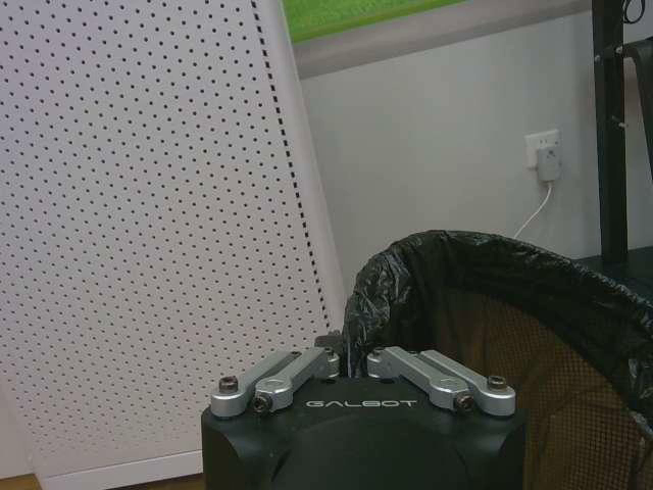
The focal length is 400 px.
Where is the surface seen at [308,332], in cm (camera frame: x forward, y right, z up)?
(58.8, -2.9, -11.8)

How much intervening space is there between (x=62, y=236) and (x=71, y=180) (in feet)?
0.265

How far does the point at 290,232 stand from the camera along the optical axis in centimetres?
54.8

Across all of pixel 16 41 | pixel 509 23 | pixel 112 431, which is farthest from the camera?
pixel 509 23

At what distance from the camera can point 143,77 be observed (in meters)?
0.498

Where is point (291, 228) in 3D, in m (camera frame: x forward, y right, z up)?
(0.547, -0.051, 0.032)

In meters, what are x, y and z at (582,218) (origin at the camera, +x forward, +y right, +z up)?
(1.076, 0.685, 0.089)

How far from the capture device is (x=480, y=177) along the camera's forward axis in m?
1.053

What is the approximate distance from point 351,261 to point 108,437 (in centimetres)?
69.5

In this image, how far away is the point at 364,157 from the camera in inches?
41.22

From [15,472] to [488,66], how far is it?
1.296m

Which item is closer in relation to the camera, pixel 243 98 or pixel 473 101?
pixel 243 98

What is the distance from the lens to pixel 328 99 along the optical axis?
1009 millimetres

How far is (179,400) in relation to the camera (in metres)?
0.616

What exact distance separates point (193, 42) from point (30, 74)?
0.689 ft

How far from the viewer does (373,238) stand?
3.622ft

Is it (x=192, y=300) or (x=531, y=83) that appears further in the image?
(x=531, y=83)

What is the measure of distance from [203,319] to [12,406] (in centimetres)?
34.5

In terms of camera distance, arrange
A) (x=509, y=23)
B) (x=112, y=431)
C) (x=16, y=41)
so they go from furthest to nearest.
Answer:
1. (x=509, y=23)
2. (x=112, y=431)
3. (x=16, y=41)

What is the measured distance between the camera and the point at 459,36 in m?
0.963

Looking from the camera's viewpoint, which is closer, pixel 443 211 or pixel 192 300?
pixel 192 300

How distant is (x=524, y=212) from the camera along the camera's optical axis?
1075mm

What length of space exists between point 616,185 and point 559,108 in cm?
23.6
